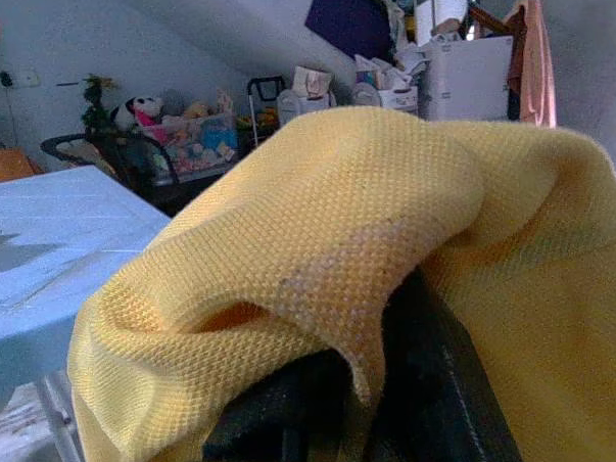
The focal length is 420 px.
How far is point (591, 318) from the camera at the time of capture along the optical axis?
86 mm

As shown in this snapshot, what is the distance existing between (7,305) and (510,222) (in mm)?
433

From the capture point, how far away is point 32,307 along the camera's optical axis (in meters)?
0.365

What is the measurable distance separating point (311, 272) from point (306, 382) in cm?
1.7

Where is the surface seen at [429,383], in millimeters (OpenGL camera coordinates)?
(17, -21, -58)

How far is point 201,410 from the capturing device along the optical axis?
6.1 cm

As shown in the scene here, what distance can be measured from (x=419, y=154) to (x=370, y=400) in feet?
0.126

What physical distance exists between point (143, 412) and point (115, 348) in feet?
0.042

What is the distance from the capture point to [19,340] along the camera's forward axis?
0.323 m

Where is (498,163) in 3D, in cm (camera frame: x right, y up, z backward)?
(3.4, 1.2, -7.4)

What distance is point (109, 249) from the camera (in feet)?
1.577

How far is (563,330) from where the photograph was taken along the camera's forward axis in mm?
90

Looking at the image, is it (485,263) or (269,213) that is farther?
(485,263)

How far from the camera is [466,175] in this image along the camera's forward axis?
68mm

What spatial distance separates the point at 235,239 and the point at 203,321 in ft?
0.043

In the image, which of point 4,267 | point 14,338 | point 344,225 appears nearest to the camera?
point 344,225

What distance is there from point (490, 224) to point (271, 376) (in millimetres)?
49

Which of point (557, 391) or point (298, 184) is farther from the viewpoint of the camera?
point (557, 391)

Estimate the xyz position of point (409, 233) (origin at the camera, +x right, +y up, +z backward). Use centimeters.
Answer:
(1.4, 0.0, -5.9)

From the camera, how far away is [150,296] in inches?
2.67

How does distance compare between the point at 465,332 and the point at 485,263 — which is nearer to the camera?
the point at 465,332

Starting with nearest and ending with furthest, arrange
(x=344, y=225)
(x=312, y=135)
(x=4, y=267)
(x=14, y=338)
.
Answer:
(x=344, y=225), (x=312, y=135), (x=14, y=338), (x=4, y=267)

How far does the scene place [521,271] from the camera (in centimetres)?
8.8
